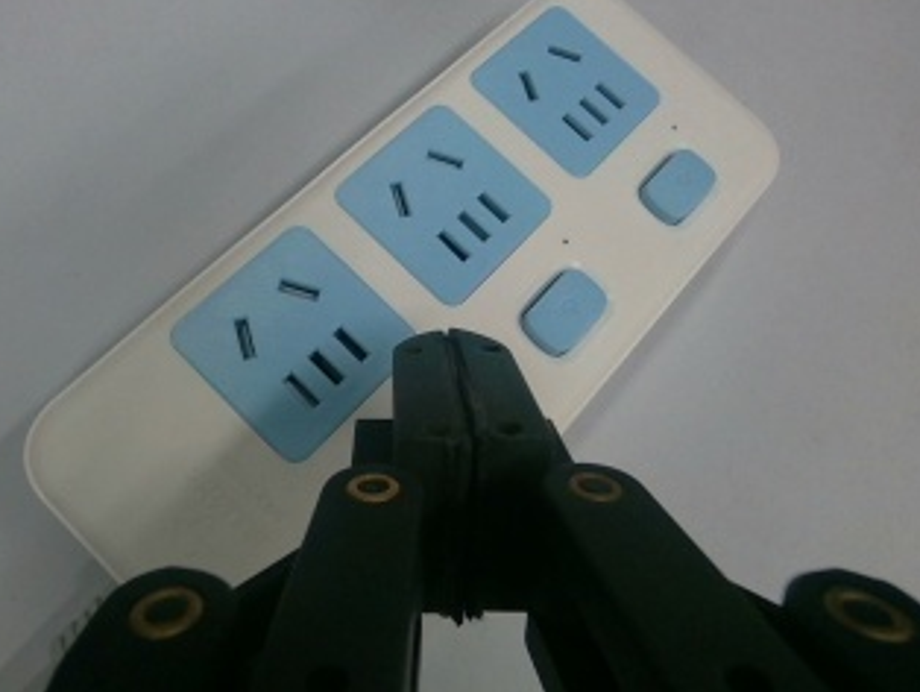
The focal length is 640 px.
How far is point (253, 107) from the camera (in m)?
0.16
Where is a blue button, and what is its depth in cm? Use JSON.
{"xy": [566, 309], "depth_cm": 12.7}
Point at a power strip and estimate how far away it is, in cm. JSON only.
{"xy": [517, 218], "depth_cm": 13.2}
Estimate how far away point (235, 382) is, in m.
0.12
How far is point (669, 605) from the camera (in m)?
0.05
